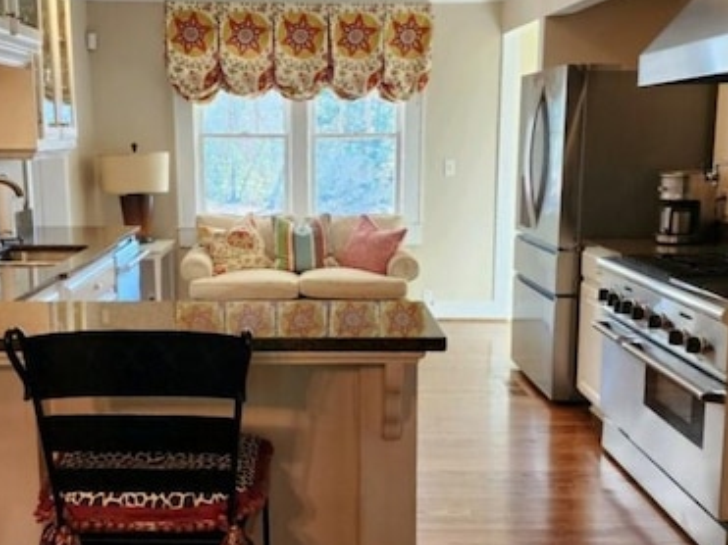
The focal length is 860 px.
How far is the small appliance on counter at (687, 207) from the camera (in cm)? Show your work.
Edge pixels: (687, 169), (687, 243)
True span ≈ 33.8 cm
Apparent span = 243 - 169 = 74 px
Depth = focal length × true span / apparent span = 860 × 33.8 / 74 = 392.8 cm
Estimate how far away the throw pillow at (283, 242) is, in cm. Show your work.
Edge pixels: (282, 214), (283, 270)
True span ≈ 38.1 cm
Apparent span = √((283 - 282)² + (270 - 214)²) = 56 px
Depth = focal length × true span / apparent span = 860 × 38.1 / 56 = 585.1 cm
